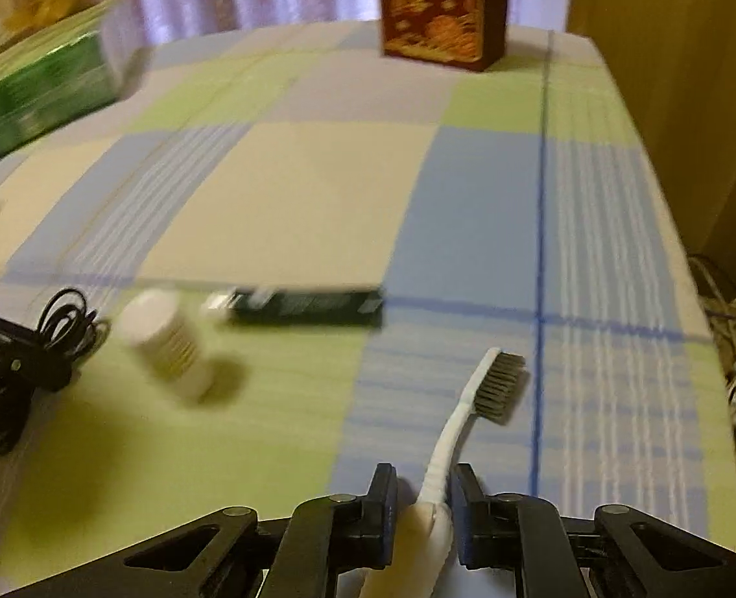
**Question:** If I'm looking through this camera, how far away is the small white bottle at pixel column 167, row 344?
**Answer:** Approximately 173 millimeters.

**Question:** Distance, the point at column 240, row 32 to the white toothbrush at pixel column 467, row 412?
**Answer:** Approximately 596 millimeters.

**Question:** Which one is closer up, the white toothbrush at pixel column 467, row 412 or the dark tube at pixel column 300, row 305?
**Answer:** The white toothbrush.

**Question:** Could you estimate how far the point at column 240, row 32 is from the camera?
**Answer:** Approximately 563 millimeters.

